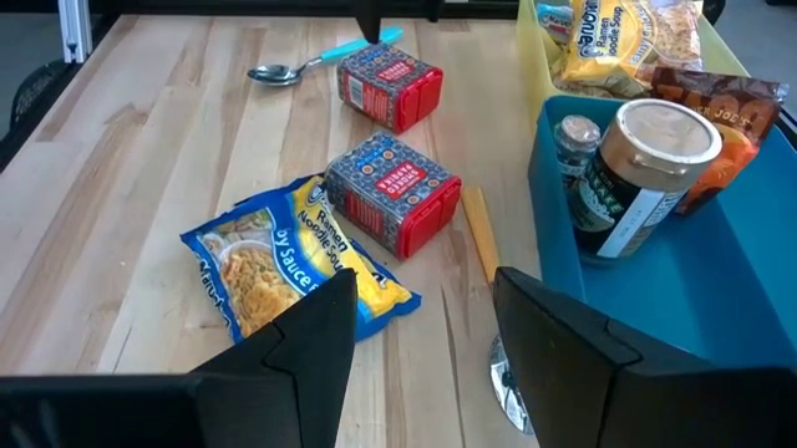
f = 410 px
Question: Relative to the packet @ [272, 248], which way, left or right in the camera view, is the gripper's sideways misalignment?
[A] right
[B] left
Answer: A

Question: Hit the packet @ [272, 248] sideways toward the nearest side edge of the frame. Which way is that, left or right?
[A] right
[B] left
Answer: B

